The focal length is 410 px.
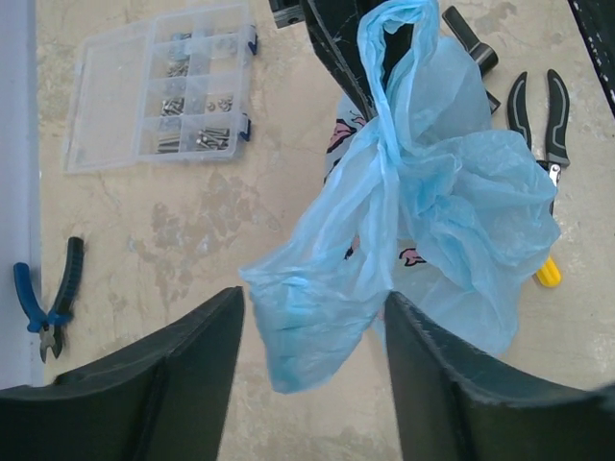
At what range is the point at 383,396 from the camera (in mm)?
403

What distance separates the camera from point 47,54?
64.6 centimetres

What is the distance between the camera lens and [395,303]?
13.0 cm

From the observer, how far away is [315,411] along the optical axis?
420 mm

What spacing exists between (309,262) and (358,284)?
2.1cm

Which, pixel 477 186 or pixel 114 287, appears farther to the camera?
pixel 114 287

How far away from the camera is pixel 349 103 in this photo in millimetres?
478

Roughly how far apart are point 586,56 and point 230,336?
0.471 metres

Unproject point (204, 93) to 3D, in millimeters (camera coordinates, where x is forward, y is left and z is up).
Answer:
(531, 129, 173)

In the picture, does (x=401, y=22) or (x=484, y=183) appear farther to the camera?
(x=484, y=183)

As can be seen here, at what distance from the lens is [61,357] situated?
20.77 inches

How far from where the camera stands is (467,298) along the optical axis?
280 millimetres

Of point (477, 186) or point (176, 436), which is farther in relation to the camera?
point (477, 186)

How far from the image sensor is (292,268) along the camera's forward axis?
0.152m

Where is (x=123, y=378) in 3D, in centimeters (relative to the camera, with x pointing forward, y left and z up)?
(7.4, 3.2, -2.6)

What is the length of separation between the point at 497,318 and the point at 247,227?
11.67 inches

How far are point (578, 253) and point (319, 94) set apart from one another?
1.074 ft

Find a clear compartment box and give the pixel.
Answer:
(161,86)
